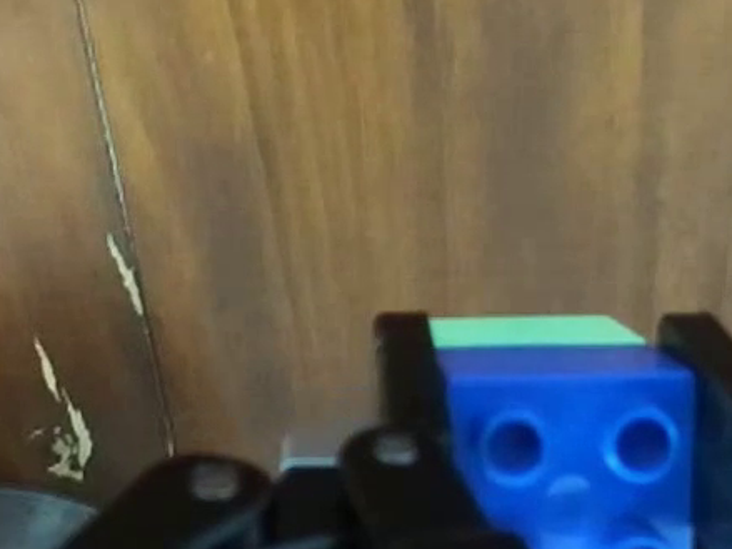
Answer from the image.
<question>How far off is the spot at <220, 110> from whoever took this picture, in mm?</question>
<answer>286 mm</answer>
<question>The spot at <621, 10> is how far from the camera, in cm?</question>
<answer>28.9 cm</answer>
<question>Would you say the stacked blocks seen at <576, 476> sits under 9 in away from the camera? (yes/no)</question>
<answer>Yes</answer>
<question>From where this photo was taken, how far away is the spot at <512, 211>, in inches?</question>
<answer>12.4 in</answer>
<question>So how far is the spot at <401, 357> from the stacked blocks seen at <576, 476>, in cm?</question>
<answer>2.5 cm</answer>
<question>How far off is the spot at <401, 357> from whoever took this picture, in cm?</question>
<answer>15.1 cm</answer>
